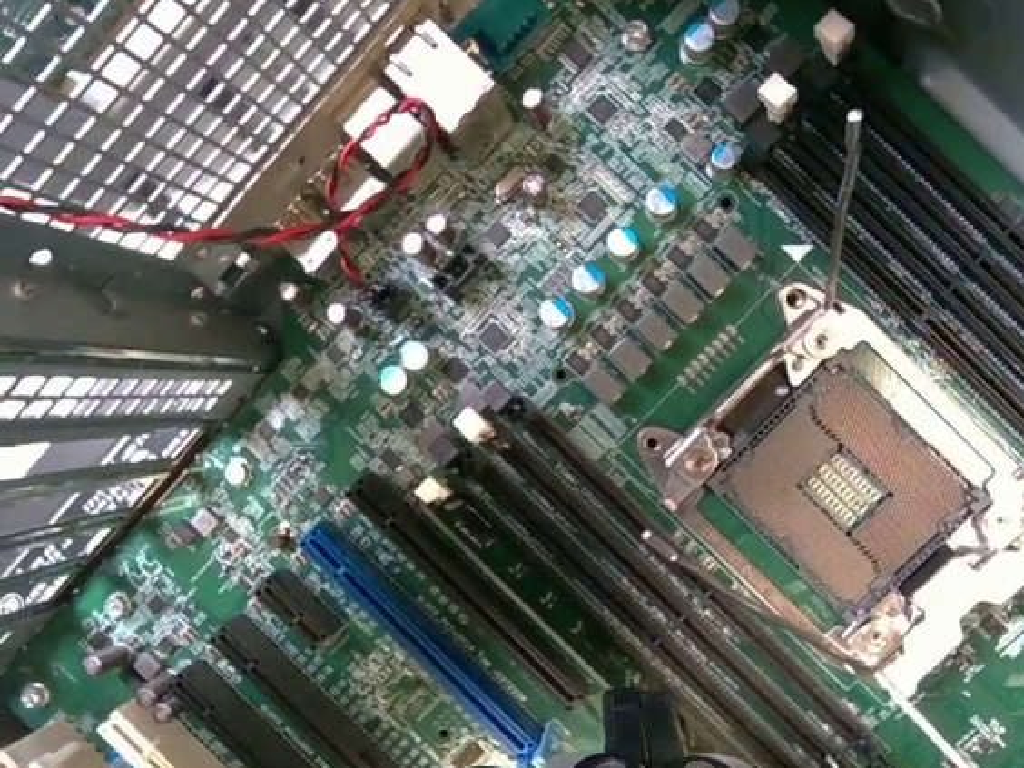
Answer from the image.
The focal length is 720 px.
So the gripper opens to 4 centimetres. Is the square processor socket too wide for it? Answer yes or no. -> Yes
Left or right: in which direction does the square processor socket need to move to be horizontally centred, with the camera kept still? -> left
